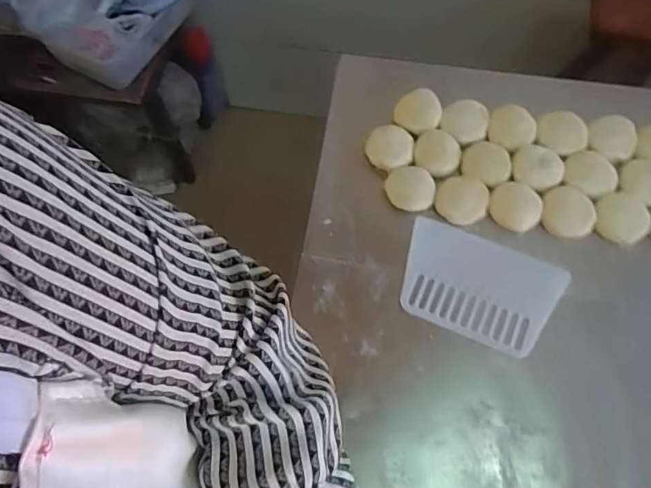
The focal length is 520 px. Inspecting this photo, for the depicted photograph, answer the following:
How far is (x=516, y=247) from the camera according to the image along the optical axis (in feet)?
1.934

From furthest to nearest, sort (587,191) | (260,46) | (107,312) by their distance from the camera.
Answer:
(260,46)
(587,191)
(107,312)

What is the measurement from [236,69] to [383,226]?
116.3 cm

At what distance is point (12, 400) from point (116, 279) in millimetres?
60

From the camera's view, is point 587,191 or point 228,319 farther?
point 587,191

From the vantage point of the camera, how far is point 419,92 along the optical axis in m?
0.637

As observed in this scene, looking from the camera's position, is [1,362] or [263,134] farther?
[263,134]

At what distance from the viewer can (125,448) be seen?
0.728ft

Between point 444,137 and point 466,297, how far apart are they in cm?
19.3

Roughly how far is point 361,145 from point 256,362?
40.5 cm

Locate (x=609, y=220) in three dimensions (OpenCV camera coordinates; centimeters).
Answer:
(30.9, -2.6, 58.8)

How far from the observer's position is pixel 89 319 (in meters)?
0.203

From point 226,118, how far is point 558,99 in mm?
1179

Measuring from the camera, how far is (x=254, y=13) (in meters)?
1.439

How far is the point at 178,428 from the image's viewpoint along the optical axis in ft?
0.884

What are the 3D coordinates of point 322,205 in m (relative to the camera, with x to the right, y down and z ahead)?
(-0.004, -0.044, 0.605)

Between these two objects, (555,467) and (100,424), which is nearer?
(100,424)

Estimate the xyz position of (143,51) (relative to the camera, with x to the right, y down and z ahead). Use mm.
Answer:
(-392, -414, 1105)

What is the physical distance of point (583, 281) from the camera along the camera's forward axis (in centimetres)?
57.5

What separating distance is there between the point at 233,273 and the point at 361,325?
10.87 inches

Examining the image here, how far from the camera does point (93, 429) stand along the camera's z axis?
8.13 inches

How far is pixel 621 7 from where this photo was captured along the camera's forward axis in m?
0.987

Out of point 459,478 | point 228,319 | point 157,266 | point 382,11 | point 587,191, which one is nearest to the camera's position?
point 157,266
